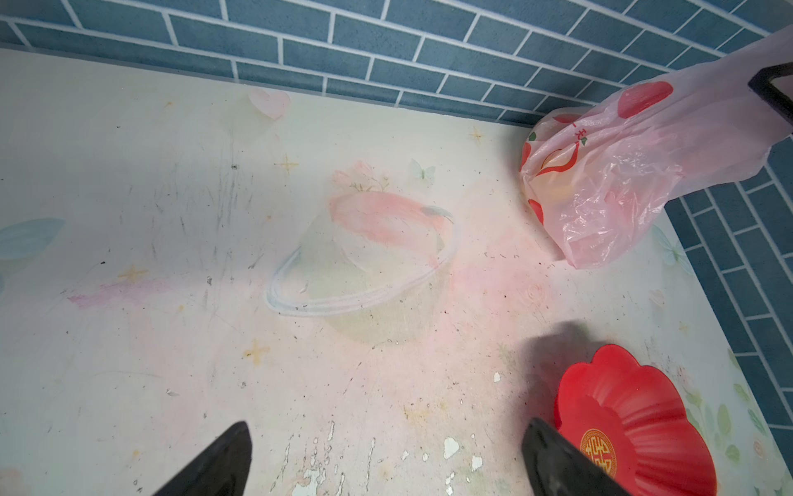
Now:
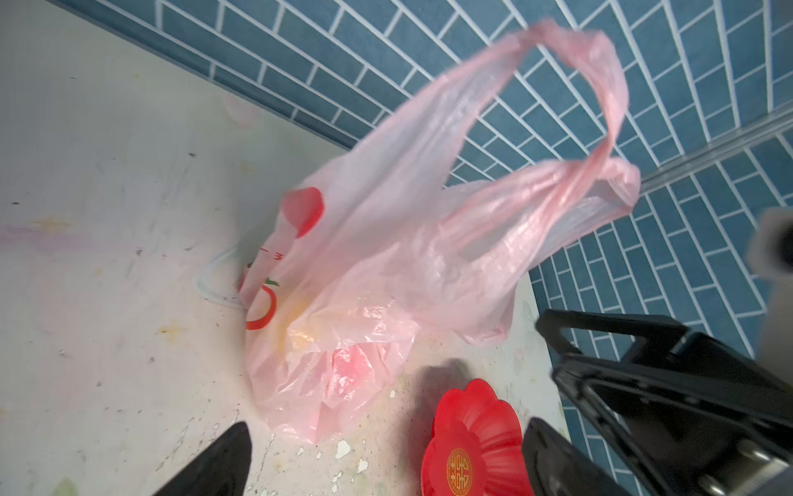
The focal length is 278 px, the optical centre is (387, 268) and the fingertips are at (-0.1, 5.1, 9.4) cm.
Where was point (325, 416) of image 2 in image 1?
[424, 413]
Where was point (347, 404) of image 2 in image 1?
[445, 397]
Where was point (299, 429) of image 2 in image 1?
[398, 432]
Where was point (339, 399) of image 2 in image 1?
[434, 393]
